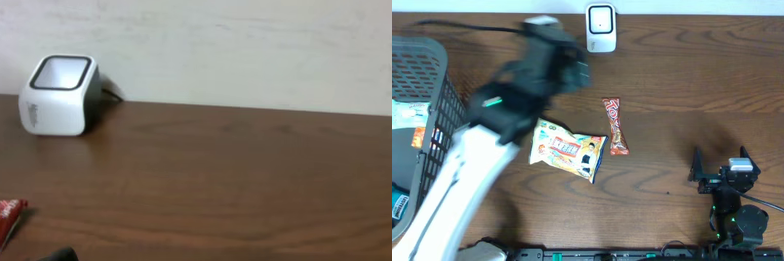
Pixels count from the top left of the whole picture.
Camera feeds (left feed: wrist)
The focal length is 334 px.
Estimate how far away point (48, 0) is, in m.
0.52
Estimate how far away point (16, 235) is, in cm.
31.0
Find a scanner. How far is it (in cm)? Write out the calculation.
Position in the image: (58, 95)
Endpoints: (20, 95), (103, 95)
Size in the image = 103 - 20 = 83 px
Real size ~ 12.0 cm
Depth = focal length * real size / size in the image = 334 * 12.0 / 83 = 48.3 cm
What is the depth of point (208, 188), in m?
0.39
